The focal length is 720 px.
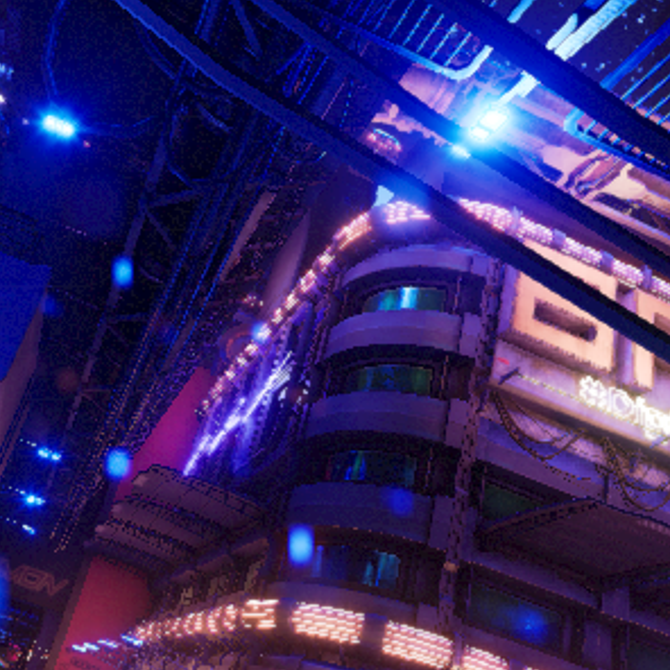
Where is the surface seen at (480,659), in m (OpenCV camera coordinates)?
(3.46, 8.02, 18.20)

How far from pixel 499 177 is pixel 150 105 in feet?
51.4

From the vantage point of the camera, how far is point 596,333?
23.2 m

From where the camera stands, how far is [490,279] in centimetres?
2432

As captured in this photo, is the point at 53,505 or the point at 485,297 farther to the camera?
the point at 53,505

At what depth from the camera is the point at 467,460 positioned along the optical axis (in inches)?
832

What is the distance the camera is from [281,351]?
1144 inches

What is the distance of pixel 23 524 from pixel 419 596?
87.1ft

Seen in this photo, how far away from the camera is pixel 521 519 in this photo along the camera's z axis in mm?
19256

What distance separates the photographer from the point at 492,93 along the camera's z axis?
22.3 metres

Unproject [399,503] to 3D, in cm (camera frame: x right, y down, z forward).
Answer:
(164, 468, 2026)

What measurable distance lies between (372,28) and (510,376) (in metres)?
15.0

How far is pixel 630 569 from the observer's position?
67.5 feet

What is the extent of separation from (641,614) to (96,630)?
26.7 meters

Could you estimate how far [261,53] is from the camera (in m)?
9.93

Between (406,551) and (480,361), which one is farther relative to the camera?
(480,361)

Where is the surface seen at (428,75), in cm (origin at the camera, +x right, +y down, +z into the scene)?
(252, -754, 2292)

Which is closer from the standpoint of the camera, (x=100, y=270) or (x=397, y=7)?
(x=397, y=7)

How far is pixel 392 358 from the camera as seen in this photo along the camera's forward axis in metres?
23.5

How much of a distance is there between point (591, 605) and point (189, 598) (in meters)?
16.7

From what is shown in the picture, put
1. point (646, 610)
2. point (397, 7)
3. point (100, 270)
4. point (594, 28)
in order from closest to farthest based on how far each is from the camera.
point (594, 28) < point (397, 7) < point (646, 610) < point (100, 270)

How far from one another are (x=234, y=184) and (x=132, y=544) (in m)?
27.9

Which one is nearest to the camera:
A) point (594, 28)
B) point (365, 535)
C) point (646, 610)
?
point (594, 28)
